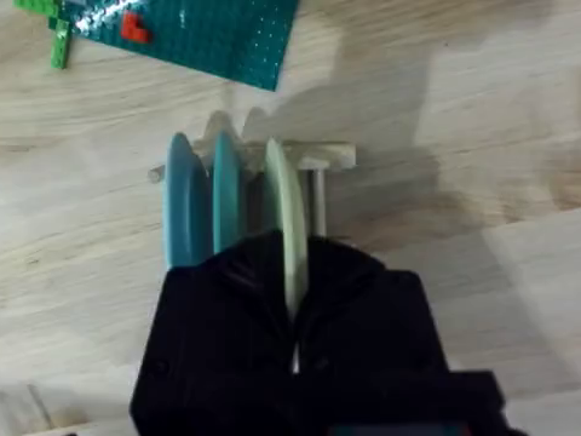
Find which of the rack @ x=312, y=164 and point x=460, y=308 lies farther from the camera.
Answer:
point x=460, y=308
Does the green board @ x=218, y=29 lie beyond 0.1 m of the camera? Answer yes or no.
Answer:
Yes
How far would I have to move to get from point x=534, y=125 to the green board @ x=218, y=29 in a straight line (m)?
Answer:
0.215
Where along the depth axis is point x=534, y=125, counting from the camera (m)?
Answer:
0.287
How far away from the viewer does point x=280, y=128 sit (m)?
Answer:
0.302
